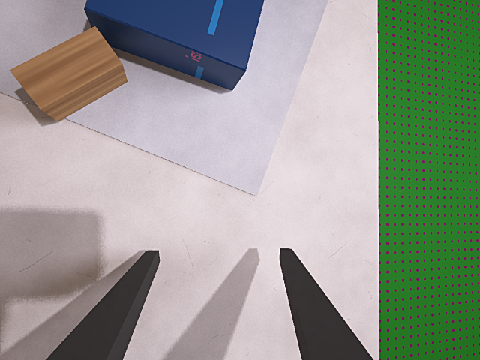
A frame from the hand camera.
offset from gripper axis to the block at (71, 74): Left: 7.3 centimetres; up: 9.8 centimetres
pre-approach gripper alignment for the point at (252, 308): Right: 2.0 centimetres; down: 5.0 centimetres
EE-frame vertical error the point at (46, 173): Up: 4.5 centimetres
